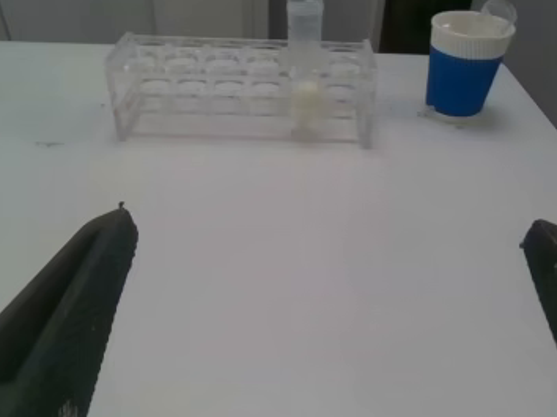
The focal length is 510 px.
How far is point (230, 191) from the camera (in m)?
0.421
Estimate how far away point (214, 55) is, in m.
0.494
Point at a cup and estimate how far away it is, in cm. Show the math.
Location: (471, 33)
Opposite edges: (466, 117), (474, 12)
Size in pixels = √((474 − 466)² + (117 − 12)²) = 105 px
Physical size ≈ 10.2 cm
Depth = focal length × physical size / size in pixels = 510 × 10.2 / 105 = 49.5 cm
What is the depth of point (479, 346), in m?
0.306
